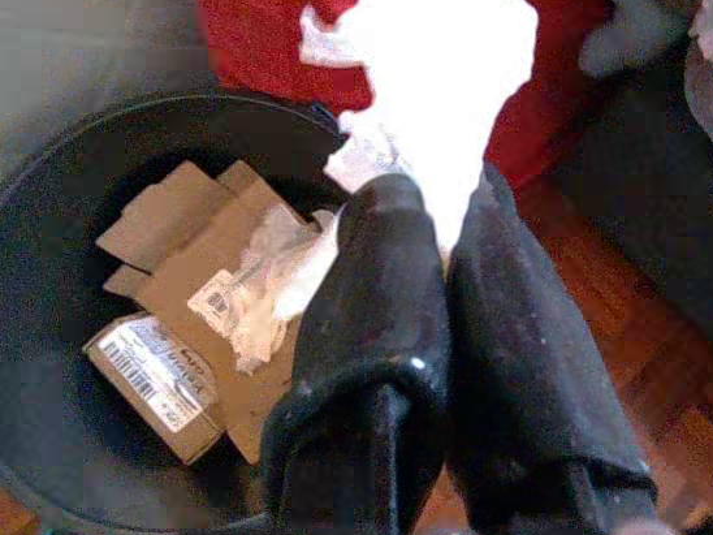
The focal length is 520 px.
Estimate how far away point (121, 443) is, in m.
0.388
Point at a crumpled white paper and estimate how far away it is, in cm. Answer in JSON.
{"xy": [437, 69], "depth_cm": 8.7}
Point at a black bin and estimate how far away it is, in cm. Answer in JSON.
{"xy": [51, 186], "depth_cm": 35.4}
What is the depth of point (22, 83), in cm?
34.3
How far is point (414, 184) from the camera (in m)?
0.078
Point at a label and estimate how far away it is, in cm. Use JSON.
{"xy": [158, 375], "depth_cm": 41.0}
